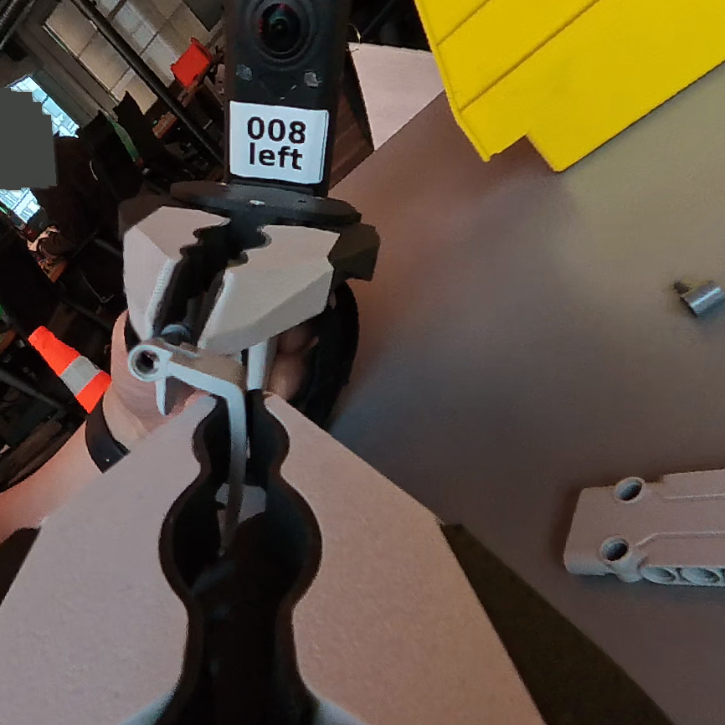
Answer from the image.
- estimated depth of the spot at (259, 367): 19.8 centimeters.
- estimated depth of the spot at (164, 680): 6.6 centimeters.
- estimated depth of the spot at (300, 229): 23.8 centimeters.
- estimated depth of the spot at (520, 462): 20.7 centimeters.
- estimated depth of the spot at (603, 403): 20.3 centimeters.
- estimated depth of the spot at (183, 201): 25.6 centimeters.
